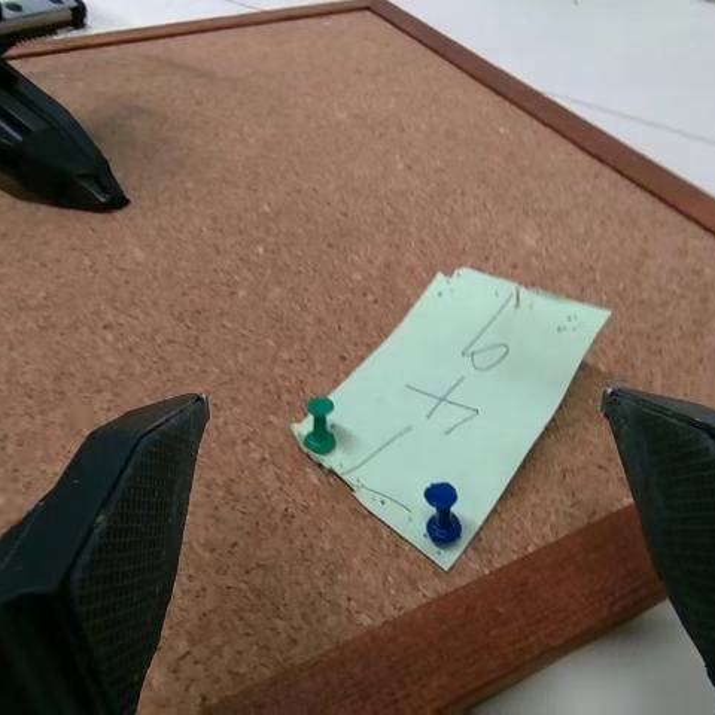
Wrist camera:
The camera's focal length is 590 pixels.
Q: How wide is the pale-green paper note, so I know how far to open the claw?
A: 0.050 m
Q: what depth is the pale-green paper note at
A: 0.151 m
